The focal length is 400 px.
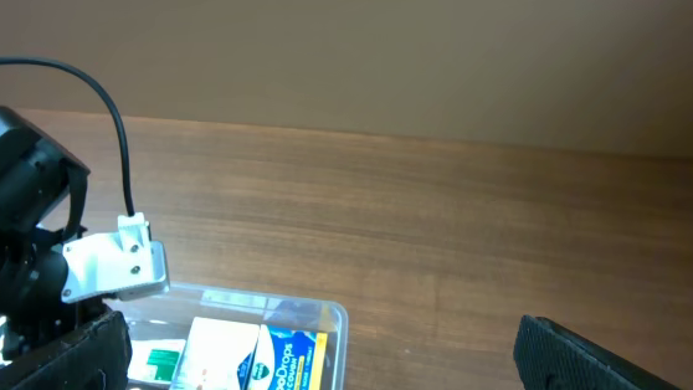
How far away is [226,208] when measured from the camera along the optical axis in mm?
642

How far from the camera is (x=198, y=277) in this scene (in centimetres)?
56.0

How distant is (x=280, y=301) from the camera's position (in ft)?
1.474

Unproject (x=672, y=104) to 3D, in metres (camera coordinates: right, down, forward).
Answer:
(0.516, -0.143, 0.646)

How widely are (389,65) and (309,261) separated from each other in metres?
0.333

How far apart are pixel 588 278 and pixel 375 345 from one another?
0.315 metres

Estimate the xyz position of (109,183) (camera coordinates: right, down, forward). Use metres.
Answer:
(-0.407, -0.020, 0.676)

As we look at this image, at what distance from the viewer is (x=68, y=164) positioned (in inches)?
10.43

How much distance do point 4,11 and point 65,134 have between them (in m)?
0.223

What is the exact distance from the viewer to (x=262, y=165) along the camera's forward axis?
707 mm

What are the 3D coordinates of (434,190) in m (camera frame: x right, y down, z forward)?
(0.144, -0.007, 0.673)

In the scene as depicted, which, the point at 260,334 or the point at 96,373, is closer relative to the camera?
the point at 96,373

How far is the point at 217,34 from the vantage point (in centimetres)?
63.3

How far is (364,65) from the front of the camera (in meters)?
0.648

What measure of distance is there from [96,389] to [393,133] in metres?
0.708

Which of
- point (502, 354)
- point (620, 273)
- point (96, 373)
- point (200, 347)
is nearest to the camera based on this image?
point (96, 373)

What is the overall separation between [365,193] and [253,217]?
0.608ft

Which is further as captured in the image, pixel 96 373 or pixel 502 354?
pixel 502 354

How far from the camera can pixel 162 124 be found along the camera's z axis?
776mm

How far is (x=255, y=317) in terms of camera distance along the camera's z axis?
48.3 centimetres

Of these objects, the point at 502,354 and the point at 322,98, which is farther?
the point at 322,98

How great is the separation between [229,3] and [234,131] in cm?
24.5

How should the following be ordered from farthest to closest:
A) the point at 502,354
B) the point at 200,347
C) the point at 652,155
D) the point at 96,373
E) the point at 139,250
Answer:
the point at 652,155 → the point at 502,354 → the point at 200,347 → the point at 139,250 → the point at 96,373
